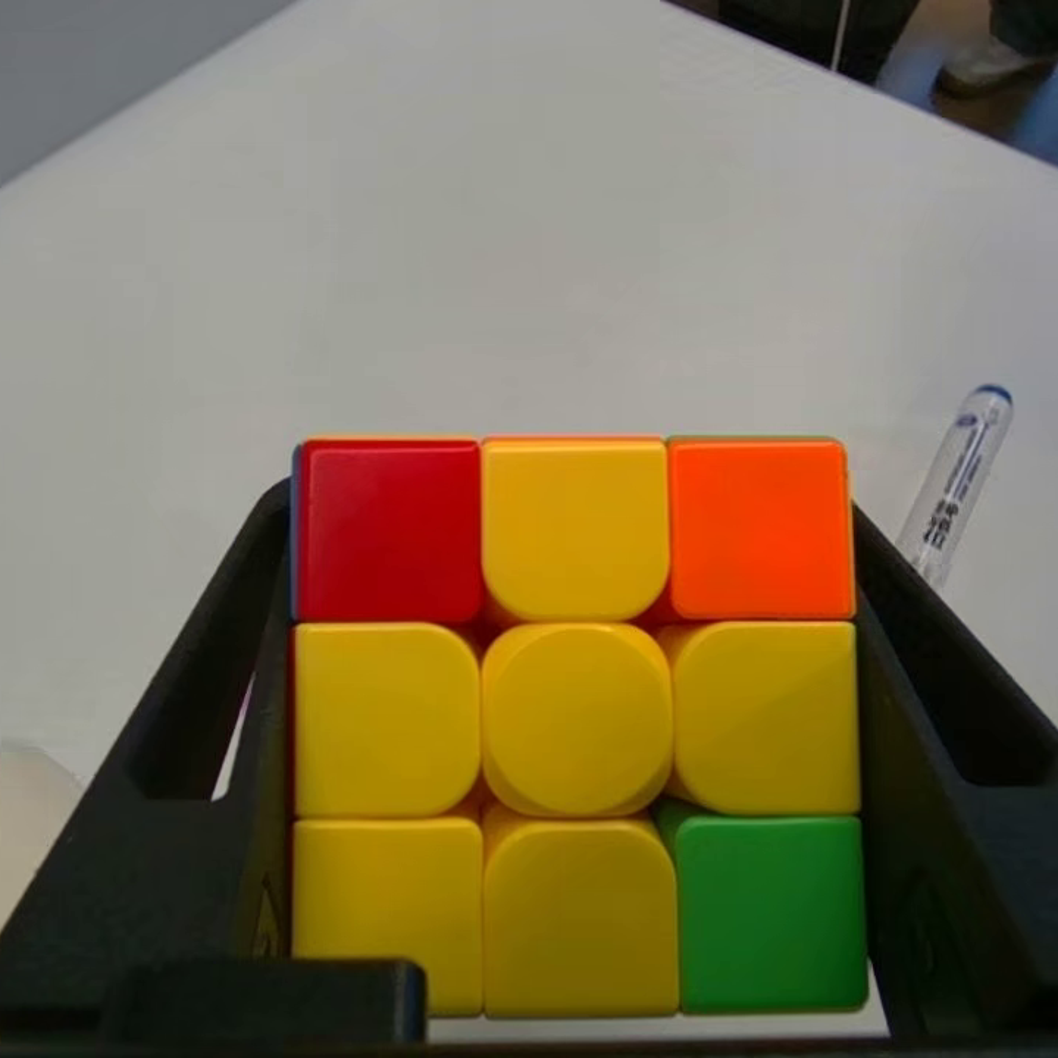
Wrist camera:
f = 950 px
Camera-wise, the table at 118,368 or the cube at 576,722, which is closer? the cube
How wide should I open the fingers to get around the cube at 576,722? 1.9 centimetres
